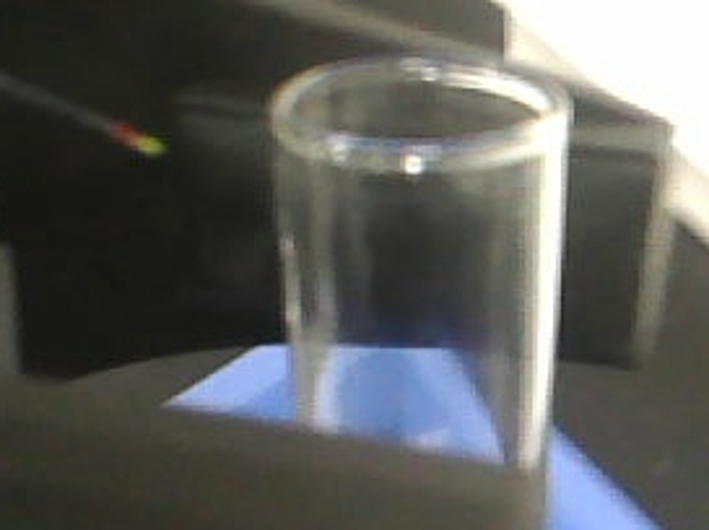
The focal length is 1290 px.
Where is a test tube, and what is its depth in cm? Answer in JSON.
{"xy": [416, 164], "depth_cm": 10.4}
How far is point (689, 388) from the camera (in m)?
0.428
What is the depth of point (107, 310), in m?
0.159
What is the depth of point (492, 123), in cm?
11.4
